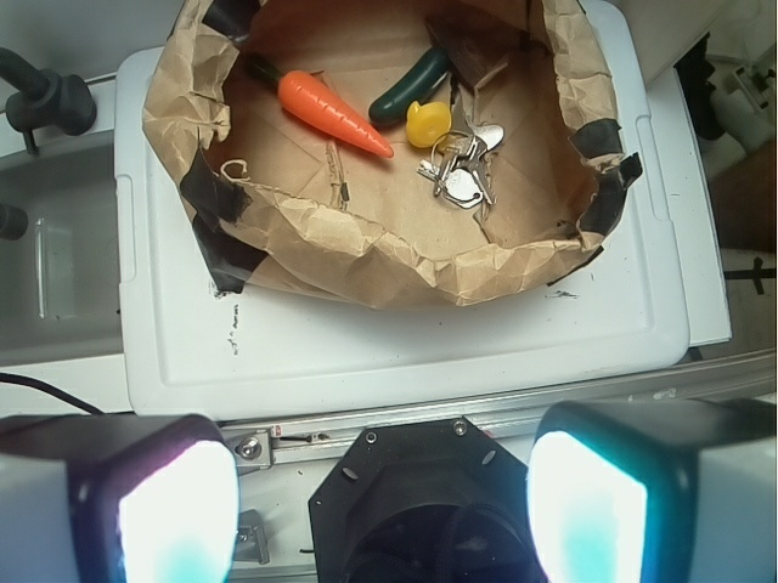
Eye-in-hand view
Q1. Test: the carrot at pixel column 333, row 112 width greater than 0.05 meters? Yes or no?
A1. No.

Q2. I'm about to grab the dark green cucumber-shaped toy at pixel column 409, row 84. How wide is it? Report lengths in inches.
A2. 1 inch.

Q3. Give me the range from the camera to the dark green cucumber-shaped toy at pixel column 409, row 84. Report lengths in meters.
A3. 0.29 meters.

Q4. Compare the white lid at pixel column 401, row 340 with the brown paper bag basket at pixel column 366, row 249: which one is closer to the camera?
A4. The brown paper bag basket.

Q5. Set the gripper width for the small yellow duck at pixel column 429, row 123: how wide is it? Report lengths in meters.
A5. 0.03 meters.

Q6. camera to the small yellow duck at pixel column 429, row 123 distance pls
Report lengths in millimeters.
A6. 281 millimeters.

